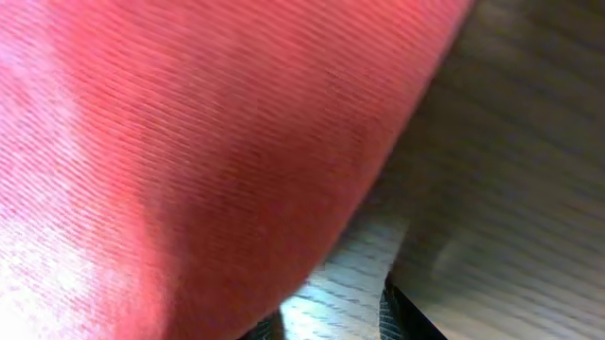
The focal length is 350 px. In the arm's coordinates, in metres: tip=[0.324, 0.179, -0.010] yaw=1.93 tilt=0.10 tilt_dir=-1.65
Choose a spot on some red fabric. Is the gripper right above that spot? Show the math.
Red fabric: at (196, 120)
Going straight down, the gripper lands at: (322, 306)
Offset right in the picture ≈ -0.028 m
Offset up in the picture ≈ 0.053 m
Picture right, in the arm's axes = (cos(yaw), sin(yaw)) = (cos(1.93), sin(1.93)) = (-0.352, 0.936)
Picture up, in the arm's axes = (-sin(yaw), cos(yaw)) = (-0.936, -0.352)
Move = offset right * picture right + offset up * picture up = -0.028 * (-0.352, 0.936) + 0.053 * (-0.936, -0.352) = (-0.040, -0.045) m
Target = tip + move = (0.324, 0.179) + (-0.040, -0.045) = (0.284, 0.134) m
Length of the move = sqrt((-0.040)^2 + (-0.045)^2) = 0.060 m
Lined up (within 0.02 m)? 0.060 >= 0.02, so no
